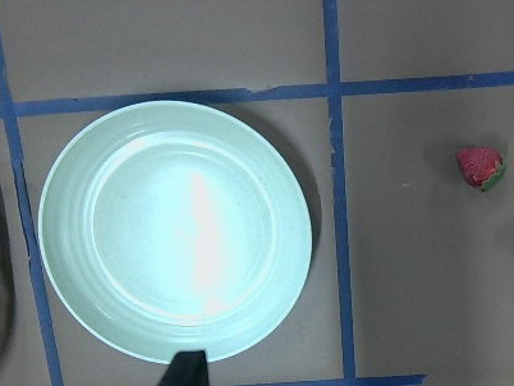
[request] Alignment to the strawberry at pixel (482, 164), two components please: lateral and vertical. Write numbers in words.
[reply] Eighty-one millimetres right, twenty-one millimetres up.
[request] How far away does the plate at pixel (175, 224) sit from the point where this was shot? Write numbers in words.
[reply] Four hundred fifty millimetres.
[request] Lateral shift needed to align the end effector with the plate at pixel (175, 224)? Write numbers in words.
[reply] One hundred forty-five millimetres left.
